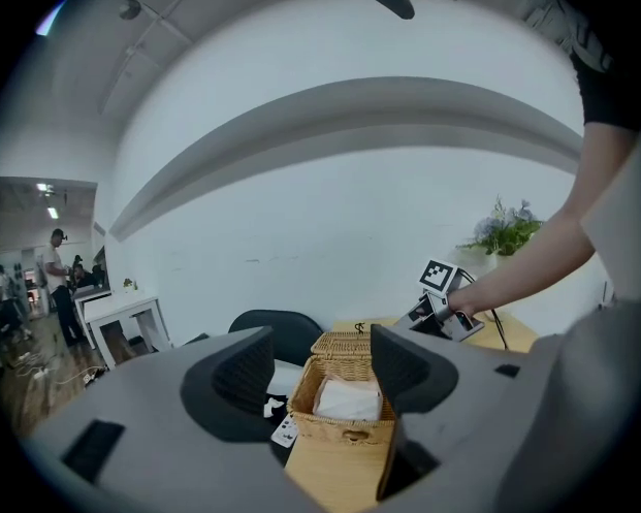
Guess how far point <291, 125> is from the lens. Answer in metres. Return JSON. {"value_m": 0.464}
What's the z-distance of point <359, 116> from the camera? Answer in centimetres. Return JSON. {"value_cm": 42.7}
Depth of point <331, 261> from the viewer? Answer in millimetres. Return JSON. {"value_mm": 522}
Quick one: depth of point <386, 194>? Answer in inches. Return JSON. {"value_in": 17.9}
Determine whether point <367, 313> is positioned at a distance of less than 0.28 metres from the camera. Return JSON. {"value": false}
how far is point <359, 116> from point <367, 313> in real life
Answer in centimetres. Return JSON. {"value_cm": 70.0}
